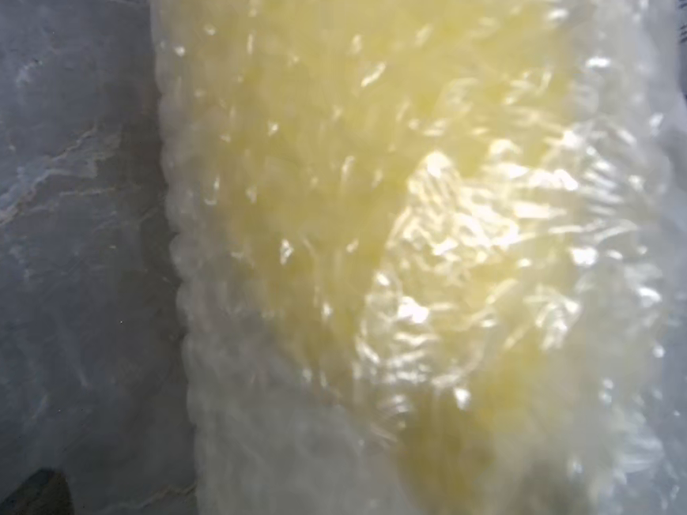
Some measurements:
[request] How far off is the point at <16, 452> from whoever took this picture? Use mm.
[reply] about 100mm
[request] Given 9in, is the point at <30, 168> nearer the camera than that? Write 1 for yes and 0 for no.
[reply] 1
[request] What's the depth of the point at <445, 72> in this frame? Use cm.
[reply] about 7.3cm
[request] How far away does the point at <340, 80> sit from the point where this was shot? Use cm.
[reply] about 7.5cm
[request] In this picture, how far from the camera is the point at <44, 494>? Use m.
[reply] about 0.087m
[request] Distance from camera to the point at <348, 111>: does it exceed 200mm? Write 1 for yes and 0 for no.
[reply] 0
